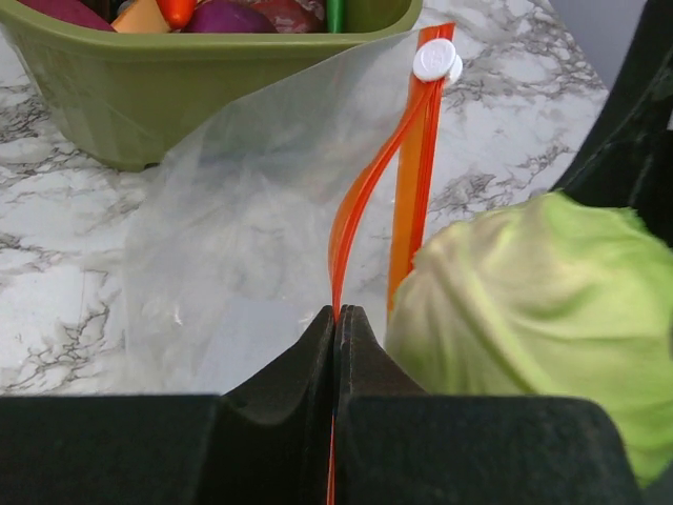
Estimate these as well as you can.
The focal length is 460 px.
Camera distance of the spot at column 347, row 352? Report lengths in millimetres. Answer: 99
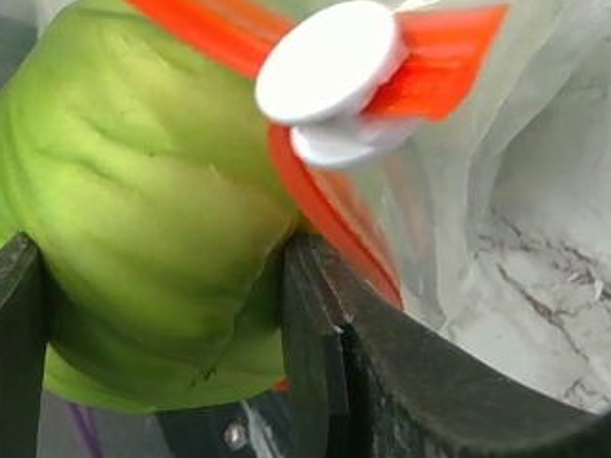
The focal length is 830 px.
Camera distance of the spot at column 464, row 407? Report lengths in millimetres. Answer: 76
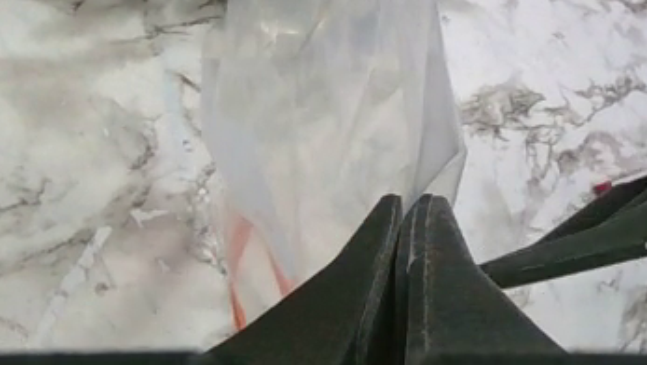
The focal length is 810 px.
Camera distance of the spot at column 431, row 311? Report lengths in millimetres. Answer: 90
